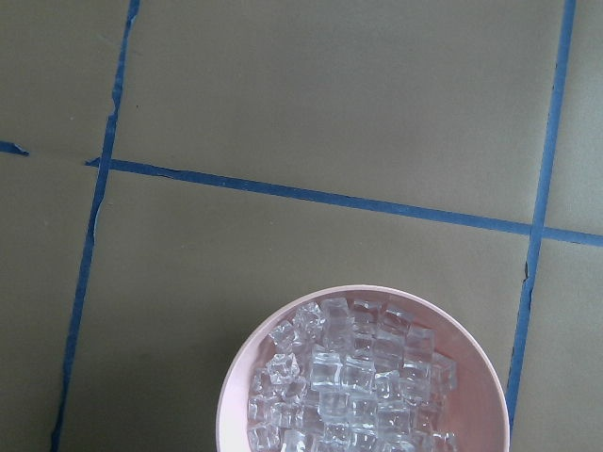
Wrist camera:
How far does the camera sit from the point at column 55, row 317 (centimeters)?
41.0 cm
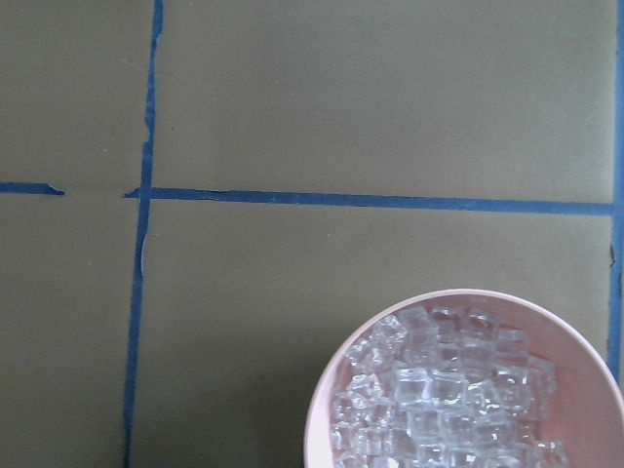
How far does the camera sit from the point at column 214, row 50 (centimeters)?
40.2 cm
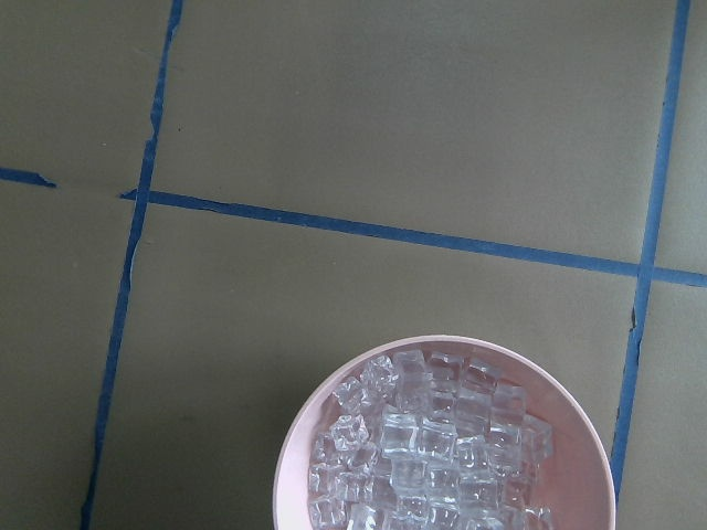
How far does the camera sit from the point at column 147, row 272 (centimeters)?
41.7 cm
